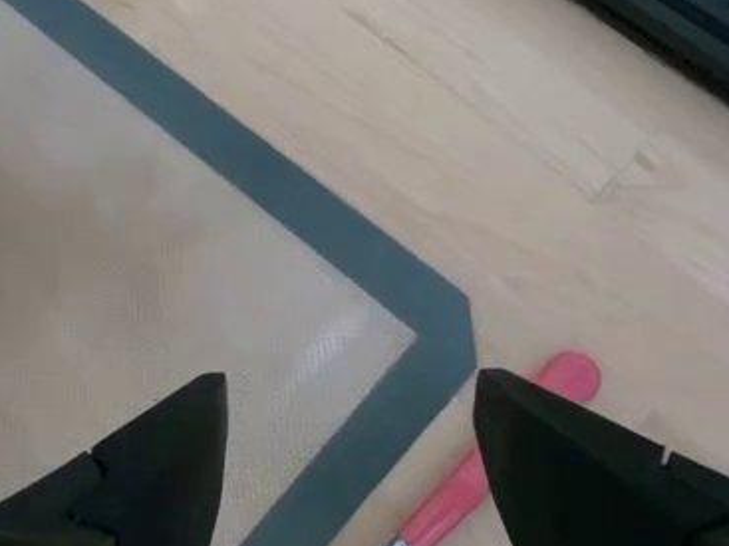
Q: What is the distance between the camera and the spot at (424, 346) (meters)? Just the number.
A: 0.260
Q: Locate a pink handle and estimate the distance from the camera (meters).
A: (473, 501), 0.240 meters
